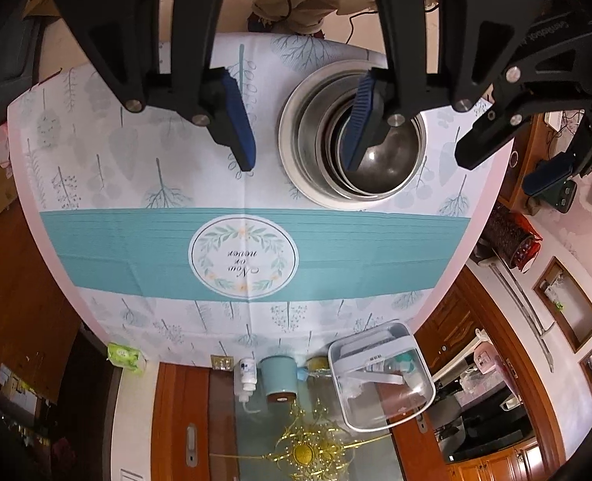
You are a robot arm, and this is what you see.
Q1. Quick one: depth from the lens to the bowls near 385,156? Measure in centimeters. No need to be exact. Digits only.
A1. 26

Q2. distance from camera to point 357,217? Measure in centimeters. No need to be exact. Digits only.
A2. 40

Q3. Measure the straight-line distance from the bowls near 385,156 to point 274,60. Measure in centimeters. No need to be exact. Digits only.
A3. 19

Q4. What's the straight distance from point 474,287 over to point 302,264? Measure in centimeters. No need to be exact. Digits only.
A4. 128

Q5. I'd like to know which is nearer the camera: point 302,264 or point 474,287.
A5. point 302,264

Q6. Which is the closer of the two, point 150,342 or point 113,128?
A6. point 113,128

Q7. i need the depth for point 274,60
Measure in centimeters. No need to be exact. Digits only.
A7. 24

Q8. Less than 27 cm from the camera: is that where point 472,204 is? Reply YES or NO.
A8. NO

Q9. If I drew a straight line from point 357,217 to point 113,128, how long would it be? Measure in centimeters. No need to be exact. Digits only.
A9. 43

